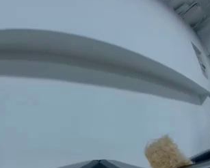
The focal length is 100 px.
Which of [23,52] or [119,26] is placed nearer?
[23,52]

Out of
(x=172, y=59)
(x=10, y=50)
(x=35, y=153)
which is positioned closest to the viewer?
(x=35, y=153)

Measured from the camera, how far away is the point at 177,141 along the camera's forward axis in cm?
64.9

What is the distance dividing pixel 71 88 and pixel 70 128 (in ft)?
0.61

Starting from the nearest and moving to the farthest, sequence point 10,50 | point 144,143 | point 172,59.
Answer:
point 10,50
point 144,143
point 172,59

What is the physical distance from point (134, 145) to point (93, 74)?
1.486ft

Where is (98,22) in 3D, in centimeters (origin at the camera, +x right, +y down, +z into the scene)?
(-2.9, -30.6, 49.9)

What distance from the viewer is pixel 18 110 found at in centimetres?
33.9

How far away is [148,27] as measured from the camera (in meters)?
0.71

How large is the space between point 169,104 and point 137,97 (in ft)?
1.12

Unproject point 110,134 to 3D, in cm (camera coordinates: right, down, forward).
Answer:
(3.1, 25.2, 47.2)

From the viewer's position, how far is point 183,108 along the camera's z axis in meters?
0.81

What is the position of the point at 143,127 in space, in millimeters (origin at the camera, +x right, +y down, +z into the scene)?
(239, 251, 567)

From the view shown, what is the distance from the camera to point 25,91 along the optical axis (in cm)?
37.9

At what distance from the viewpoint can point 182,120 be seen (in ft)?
2.47

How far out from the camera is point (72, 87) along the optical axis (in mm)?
473

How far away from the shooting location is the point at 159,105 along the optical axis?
26.85 inches

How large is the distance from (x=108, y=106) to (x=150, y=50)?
0.41 meters

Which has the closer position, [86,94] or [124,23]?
[86,94]

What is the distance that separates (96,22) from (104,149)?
623mm

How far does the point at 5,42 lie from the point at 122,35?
558 mm

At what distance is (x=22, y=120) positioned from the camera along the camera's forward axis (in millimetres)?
331

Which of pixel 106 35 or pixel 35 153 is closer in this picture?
pixel 35 153
